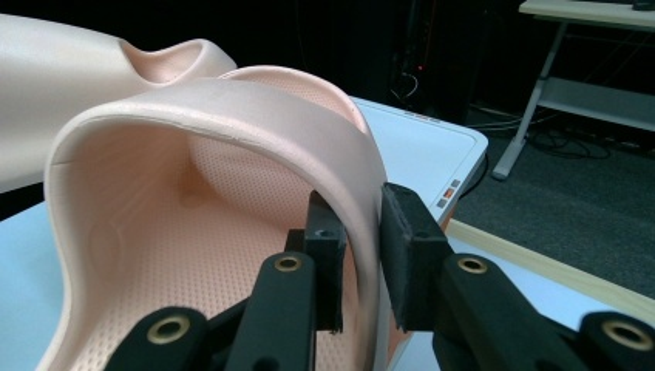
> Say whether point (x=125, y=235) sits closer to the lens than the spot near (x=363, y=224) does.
no
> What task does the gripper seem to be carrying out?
Picking up a shoe
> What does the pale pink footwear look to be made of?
It looks like it is made of soft moulded foam or rubber.
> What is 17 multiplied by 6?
102
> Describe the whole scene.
A black gripper has its two fingers on either side of the edge of a pale pink slip-on shoe, with another similar pink item behind it. They are on or above a light-coloured surface. In the background there is a dark carpeted floor with cables and part of a light-topped desk.
